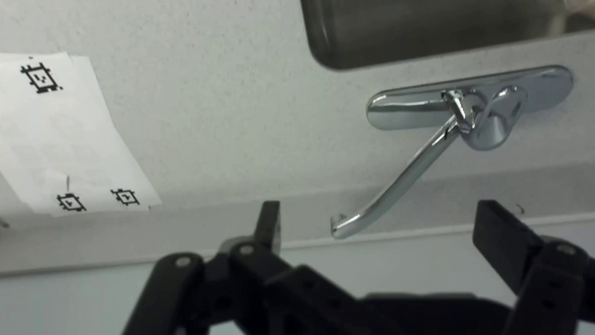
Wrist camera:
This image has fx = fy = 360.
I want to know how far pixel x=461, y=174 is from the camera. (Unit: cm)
That's 56.0 centimetres.
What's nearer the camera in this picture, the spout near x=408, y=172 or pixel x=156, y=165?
The spout near x=408, y=172 is closest.
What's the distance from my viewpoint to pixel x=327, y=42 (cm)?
Somewhere near 46.4 centimetres.
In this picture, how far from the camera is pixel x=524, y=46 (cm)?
Close to 42.9 centimetres.
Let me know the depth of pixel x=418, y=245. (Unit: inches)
Its depth is about 19.4 inches.
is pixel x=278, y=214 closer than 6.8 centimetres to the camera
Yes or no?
no
